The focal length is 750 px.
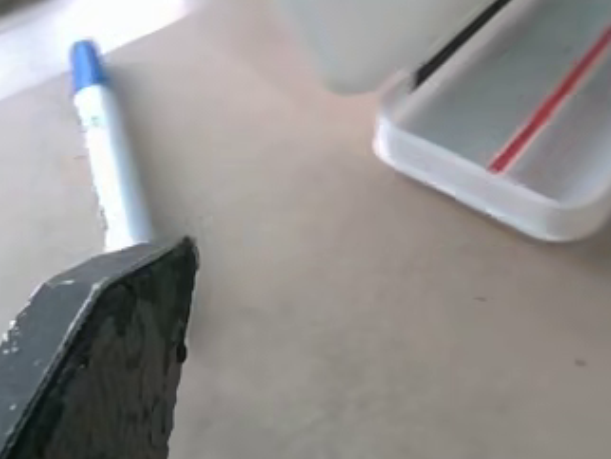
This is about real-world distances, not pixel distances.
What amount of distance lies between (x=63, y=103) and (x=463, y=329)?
0.536ft

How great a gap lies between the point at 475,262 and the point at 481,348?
0.101 ft

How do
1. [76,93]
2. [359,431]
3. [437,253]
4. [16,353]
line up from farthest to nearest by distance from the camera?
1. [76,93]
2. [437,253]
3. [359,431]
4. [16,353]

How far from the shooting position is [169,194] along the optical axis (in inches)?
9.74

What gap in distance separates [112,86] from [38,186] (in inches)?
2.04

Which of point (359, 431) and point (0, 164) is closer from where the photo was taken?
point (359, 431)

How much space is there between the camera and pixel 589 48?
0.951 feet

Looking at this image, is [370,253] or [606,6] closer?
[370,253]

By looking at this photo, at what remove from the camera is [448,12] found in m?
0.290

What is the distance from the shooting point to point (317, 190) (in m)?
0.248

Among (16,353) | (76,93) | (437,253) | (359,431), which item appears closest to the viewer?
(16,353)

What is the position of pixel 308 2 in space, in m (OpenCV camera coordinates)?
(0.001, -0.075, 0.250)

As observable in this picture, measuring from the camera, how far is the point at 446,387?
20.0 cm

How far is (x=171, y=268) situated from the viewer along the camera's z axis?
0.093m

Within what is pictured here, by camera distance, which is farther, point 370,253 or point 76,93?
point 76,93

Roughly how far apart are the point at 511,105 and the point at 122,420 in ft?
0.740

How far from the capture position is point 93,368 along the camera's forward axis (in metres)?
0.071

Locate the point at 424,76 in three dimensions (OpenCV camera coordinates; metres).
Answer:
(0.045, -0.057, 0.277)

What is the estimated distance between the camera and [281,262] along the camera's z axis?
0.752 ft

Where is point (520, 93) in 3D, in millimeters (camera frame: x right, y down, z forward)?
(82, -51, 276)

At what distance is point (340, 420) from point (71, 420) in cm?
13.5

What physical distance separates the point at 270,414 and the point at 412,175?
0.096m

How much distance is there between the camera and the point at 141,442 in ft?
0.270
